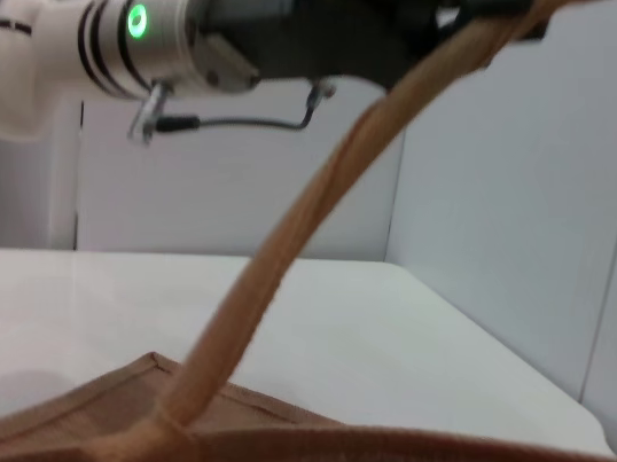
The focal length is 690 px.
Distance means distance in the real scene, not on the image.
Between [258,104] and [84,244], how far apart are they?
24.2 cm

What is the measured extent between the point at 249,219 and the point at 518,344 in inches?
13.35

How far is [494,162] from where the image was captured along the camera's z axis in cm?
64.7

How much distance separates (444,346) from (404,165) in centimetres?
29.2

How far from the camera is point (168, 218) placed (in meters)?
0.781

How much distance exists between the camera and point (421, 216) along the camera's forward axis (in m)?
0.798

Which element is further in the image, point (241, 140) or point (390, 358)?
point (241, 140)

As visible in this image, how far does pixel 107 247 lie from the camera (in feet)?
2.522

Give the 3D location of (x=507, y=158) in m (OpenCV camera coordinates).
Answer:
(0.181, -0.066, 0.628)

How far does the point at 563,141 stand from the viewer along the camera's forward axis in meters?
0.555

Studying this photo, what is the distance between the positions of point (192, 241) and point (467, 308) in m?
0.315

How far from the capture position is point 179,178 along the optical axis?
77.5 cm

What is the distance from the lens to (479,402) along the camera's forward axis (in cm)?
51.3

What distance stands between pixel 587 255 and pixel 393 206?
34.2 centimetres

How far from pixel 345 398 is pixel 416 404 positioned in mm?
52

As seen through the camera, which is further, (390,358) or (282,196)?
(282,196)

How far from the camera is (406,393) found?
514 millimetres

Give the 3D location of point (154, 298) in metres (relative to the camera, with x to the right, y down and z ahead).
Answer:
(-0.142, 0.063, 0.651)

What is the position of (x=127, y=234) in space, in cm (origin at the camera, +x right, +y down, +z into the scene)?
(-19.7, 0.4, 77.2)

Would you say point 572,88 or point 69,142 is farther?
point 69,142

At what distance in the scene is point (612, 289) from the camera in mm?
518
